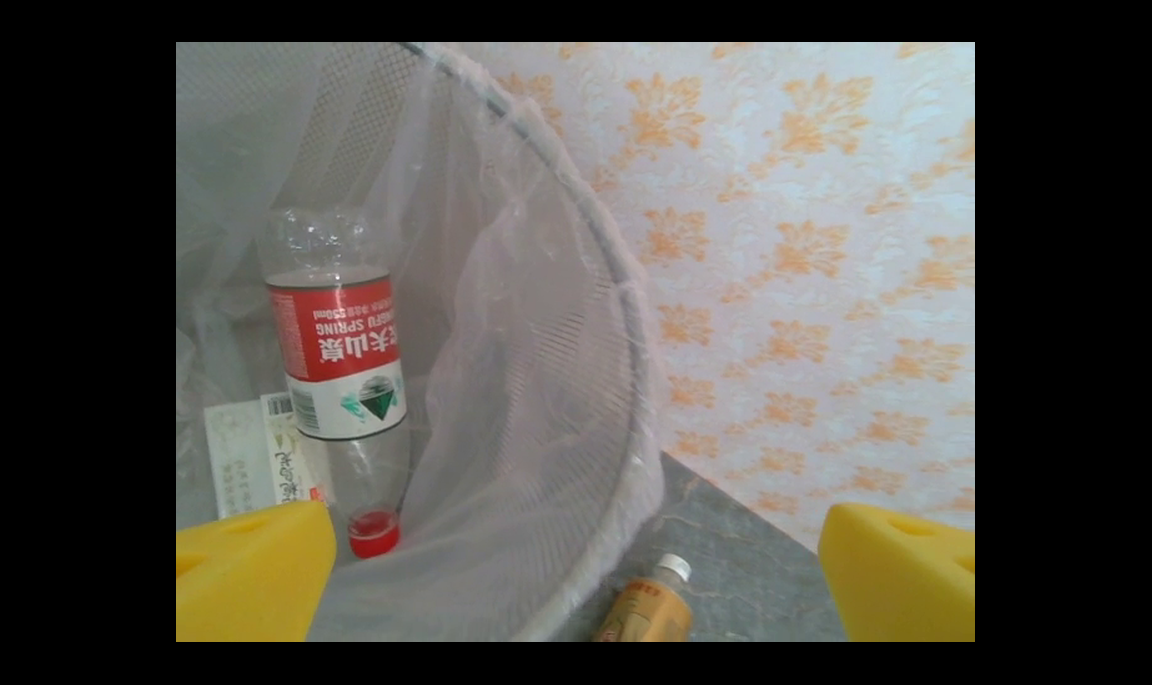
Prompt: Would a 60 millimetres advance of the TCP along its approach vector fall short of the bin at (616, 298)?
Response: yes

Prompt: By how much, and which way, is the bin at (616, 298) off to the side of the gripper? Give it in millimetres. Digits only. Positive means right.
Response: 18

